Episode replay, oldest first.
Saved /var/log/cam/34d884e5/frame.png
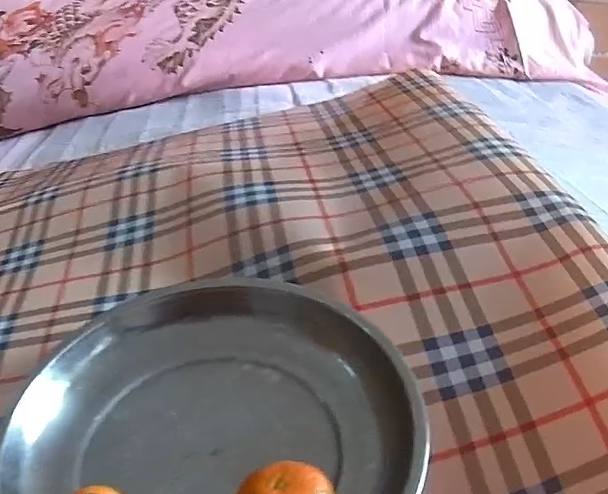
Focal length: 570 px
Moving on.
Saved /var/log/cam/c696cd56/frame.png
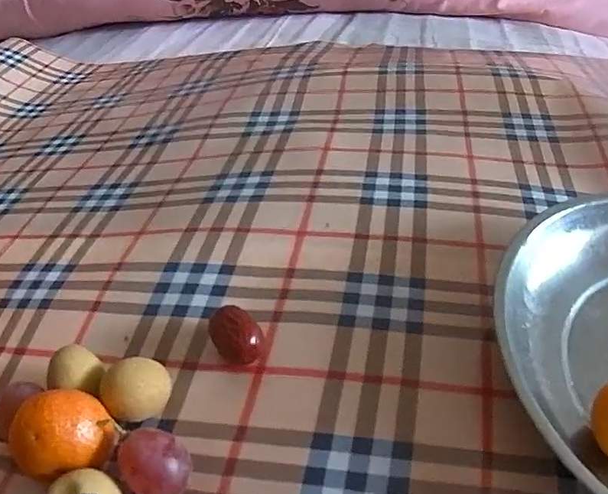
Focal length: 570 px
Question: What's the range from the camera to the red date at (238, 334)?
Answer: 245 mm.

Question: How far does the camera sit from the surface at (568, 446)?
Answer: 195 mm.

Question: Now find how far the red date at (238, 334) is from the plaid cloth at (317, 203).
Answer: 123 mm.

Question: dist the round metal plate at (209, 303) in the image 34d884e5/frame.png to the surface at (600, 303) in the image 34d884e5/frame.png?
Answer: 224 mm.

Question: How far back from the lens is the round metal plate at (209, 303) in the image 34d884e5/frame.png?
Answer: 328 mm.

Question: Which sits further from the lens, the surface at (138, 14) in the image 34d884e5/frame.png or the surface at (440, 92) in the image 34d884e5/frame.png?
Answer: The surface at (138, 14) in the image 34d884e5/frame.png.

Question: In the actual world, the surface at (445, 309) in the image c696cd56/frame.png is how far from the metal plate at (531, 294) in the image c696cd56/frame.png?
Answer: 43 mm.

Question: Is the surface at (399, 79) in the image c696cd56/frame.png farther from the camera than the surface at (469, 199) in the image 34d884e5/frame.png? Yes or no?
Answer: Yes.

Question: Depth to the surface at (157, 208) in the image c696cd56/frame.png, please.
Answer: 366 mm.

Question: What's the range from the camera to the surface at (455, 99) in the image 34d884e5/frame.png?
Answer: 558 mm.

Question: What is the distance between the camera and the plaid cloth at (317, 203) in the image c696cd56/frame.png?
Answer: 343 mm.

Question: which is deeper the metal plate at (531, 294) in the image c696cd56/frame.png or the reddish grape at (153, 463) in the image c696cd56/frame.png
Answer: The metal plate.

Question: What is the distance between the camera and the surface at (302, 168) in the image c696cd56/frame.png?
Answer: 379 mm.

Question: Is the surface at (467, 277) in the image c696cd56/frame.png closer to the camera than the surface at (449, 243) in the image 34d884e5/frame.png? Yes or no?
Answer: Yes.

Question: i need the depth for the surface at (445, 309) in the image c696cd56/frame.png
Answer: 269 mm.

